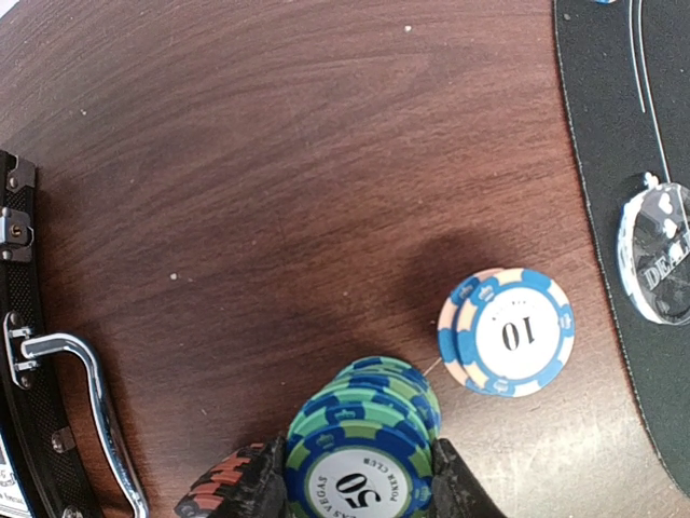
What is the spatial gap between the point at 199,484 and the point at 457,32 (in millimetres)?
202

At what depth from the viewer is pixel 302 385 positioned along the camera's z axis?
12.9cm

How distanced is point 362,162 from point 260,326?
7.2 cm

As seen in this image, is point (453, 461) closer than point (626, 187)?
Yes

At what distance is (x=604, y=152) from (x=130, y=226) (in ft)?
0.674

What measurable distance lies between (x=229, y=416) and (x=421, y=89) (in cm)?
15.1

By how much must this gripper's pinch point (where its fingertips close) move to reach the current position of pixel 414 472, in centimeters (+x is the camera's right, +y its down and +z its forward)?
(1.4, -0.3, -1.3)

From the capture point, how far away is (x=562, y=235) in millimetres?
125

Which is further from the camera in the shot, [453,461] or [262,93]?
[262,93]

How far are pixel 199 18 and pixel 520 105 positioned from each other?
0.515 ft

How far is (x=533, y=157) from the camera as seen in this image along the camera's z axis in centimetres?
12.7

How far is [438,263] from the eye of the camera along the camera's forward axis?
12.8cm

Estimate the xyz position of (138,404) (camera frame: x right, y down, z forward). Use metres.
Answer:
(-0.095, 0.059, 0.133)

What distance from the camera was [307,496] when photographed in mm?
83

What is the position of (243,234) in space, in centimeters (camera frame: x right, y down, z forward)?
(-4.2, -1.3, 13.3)

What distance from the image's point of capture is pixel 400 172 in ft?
0.428

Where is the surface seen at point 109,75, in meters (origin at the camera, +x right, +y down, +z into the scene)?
(-0.130, -0.103, 0.143)

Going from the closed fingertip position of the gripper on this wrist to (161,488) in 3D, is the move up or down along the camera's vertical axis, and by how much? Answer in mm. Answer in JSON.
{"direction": "down", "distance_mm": 48}

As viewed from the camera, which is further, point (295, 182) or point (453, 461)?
point (295, 182)

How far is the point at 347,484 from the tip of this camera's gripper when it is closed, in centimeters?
1.2

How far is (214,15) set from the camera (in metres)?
0.140

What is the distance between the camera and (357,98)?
0.436ft

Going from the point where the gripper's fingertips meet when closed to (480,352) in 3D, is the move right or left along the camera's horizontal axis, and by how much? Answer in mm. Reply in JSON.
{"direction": "right", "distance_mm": 36}

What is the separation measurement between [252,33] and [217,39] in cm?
1.8

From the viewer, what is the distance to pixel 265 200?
0.437 ft
